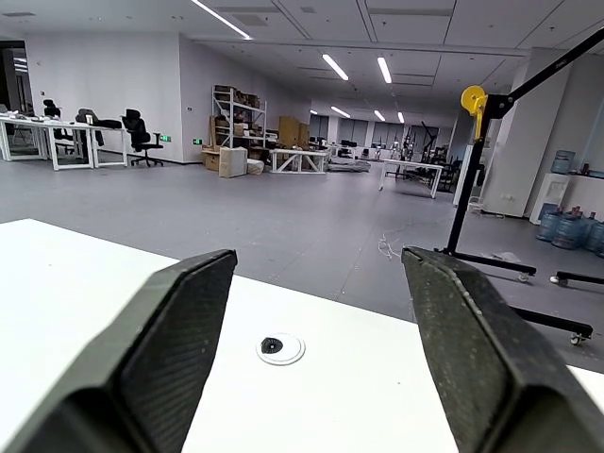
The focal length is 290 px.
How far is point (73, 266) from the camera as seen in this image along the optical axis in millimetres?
481

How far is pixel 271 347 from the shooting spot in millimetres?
349

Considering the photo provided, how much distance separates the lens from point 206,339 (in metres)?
0.080

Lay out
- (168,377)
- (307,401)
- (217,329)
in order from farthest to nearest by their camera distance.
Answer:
1. (307,401)
2. (217,329)
3. (168,377)

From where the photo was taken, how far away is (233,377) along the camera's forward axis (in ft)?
0.991

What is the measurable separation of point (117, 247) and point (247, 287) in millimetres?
298

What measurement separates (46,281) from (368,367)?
484 mm

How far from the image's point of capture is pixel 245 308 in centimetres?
42.1

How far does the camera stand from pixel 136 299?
0.209 feet

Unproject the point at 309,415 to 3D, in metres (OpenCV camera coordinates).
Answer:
(-0.003, 0.165, 0.271)

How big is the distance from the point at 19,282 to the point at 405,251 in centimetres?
56.9

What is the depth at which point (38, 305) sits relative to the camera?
377 mm

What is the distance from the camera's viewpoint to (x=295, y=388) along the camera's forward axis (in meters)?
0.298

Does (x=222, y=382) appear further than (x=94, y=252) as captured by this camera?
No

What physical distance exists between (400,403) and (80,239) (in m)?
0.657

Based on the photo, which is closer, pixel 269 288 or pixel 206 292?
pixel 206 292

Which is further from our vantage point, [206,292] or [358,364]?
[358,364]

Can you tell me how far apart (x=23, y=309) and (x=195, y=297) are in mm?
456

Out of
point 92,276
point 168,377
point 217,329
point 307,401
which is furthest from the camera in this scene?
point 92,276

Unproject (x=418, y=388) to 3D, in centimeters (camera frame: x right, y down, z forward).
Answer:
(11.6, 16.2, 31.5)

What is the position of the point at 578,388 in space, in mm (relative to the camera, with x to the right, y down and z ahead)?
(45, 25, 47)

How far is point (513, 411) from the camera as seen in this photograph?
52 mm

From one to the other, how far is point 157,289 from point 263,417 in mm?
249
